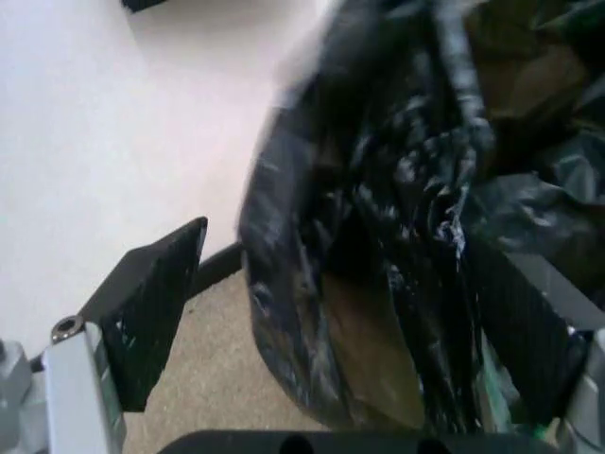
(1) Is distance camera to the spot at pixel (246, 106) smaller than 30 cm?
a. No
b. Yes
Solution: a
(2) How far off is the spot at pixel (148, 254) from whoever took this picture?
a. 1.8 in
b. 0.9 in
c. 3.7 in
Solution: c
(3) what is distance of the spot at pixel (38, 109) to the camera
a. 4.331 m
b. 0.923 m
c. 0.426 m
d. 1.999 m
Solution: c
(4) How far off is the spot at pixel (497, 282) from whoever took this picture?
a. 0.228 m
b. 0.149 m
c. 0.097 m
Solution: c
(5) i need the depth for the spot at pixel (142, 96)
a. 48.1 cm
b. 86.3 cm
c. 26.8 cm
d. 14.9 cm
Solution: a
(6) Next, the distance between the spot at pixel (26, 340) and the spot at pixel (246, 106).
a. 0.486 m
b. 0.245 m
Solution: a
